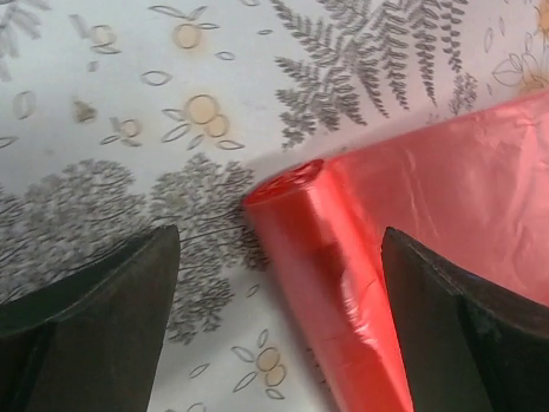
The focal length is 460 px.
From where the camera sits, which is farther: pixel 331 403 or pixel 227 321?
pixel 331 403

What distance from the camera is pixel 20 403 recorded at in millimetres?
66

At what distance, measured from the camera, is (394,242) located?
0.453 feet

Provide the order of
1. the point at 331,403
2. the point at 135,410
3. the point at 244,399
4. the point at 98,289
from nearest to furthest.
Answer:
the point at 98,289
the point at 135,410
the point at 244,399
the point at 331,403

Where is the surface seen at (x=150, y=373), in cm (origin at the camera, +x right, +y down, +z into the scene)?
(-3.3, 4.5, 12.6)

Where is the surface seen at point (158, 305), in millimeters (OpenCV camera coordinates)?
(-32, 28, 131)

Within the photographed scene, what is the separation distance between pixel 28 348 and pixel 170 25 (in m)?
0.111

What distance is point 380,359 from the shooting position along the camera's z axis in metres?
0.167

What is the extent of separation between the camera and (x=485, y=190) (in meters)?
0.202

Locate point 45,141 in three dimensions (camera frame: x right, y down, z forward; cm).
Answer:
(-6.6, -1.9, 13.2)

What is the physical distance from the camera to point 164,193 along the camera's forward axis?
0.498 feet

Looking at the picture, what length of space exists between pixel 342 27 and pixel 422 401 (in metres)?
0.136

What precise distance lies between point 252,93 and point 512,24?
0.159m

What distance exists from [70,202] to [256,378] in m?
0.094

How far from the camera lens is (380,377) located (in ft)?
0.554

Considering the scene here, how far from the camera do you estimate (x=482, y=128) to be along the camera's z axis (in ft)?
0.662

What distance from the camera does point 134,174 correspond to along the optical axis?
14.6 centimetres

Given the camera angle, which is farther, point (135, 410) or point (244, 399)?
point (244, 399)

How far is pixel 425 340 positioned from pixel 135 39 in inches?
4.66

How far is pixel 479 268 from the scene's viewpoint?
20.4cm

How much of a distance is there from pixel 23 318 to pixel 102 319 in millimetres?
17

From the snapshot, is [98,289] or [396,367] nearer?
[98,289]

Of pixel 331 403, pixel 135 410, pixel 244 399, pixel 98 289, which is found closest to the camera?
pixel 98 289
